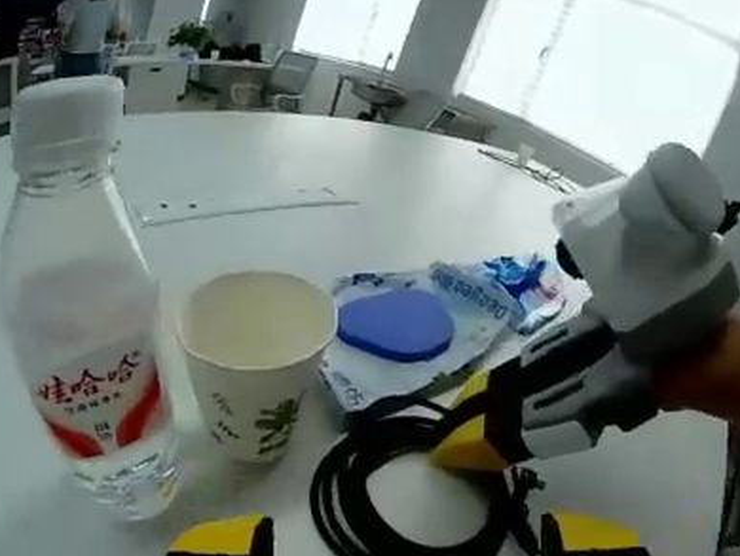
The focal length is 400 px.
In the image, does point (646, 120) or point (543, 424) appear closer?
point (543, 424)

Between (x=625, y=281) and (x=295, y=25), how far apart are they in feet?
16.33

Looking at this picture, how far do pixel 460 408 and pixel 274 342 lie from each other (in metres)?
0.11

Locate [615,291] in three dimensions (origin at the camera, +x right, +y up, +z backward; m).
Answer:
(0.096, -0.002, -0.135)

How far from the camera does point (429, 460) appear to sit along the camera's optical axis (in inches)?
8.59

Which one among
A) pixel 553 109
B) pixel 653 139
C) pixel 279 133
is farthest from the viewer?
pixel 553 109

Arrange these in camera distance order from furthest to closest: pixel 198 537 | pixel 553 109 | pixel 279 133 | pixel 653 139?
pixel 553 109 → pixel 653 139 → pixel 279 133 → pixel 198 537

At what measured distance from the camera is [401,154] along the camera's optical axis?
36.01 inches

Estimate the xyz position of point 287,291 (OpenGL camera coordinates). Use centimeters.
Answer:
(-4.2, -0.6, -20.0)

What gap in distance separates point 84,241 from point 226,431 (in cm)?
11.7

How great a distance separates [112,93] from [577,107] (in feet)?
8.88

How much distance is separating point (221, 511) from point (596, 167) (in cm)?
254.3

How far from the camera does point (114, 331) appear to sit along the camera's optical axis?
0.10 m

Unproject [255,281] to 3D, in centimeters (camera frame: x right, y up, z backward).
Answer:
(-5.7, -0.1, -19.5)

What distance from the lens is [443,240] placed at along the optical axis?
1.709 feet

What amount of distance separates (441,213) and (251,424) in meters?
0.51

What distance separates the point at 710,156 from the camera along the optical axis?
60.80 inches

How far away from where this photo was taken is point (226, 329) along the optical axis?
0.602 ft

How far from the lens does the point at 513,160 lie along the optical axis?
1543 millimetres

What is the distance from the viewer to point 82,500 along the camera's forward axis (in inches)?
5.37

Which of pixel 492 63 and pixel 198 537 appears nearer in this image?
pixel 198 537

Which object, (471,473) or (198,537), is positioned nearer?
(198,537)

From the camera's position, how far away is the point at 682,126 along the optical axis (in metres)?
1.67
